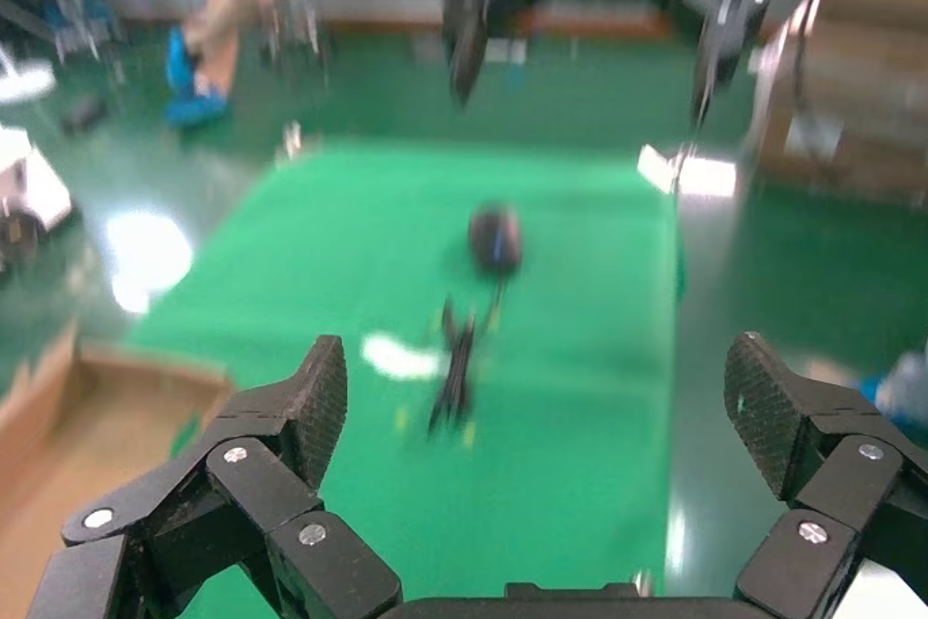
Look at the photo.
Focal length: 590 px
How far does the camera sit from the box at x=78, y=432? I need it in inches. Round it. 22
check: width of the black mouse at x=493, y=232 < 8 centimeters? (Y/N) Y.
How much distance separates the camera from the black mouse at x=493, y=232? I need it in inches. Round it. 26
